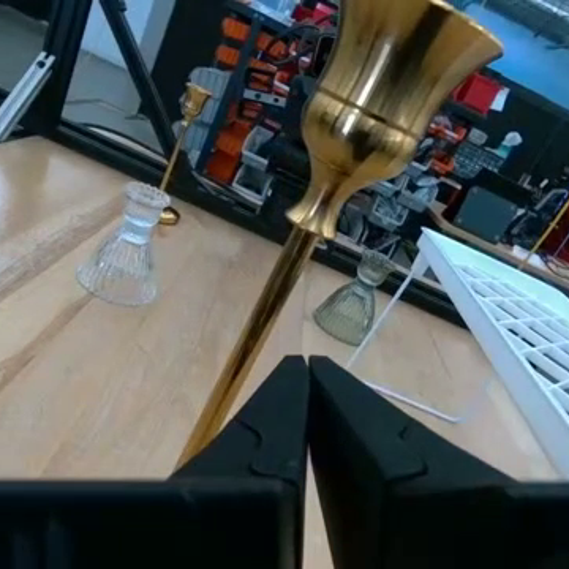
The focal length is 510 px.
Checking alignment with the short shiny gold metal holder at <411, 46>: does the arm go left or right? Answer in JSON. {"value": "right"}
